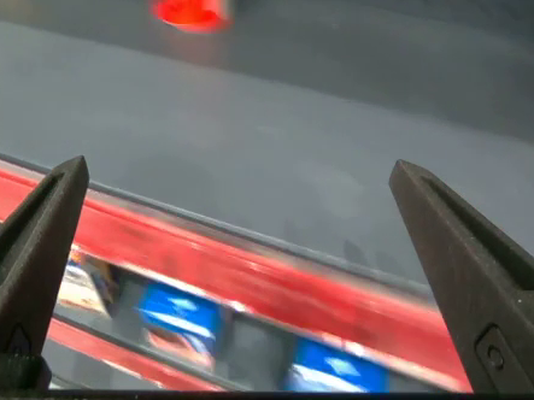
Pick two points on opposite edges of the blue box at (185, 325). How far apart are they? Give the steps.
Real size ≈ 9.7 cm
Endpoints: (139, 308), (217, 337)
Apparent size = sqrt((217 - 139)^2 + (337 - 308)^2) = 83 px
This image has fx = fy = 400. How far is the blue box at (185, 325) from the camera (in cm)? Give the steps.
Depth = focal length * real size / apparent size = 400 * 9.7 / 83 = 46.7 cm
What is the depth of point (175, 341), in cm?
49.2
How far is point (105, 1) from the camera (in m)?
0.37
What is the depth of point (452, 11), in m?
0.35
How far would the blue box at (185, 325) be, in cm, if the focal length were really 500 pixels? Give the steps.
Depth = focal length * real size / apparent size = 500 * 9.7 / 83 = 58.4 cm
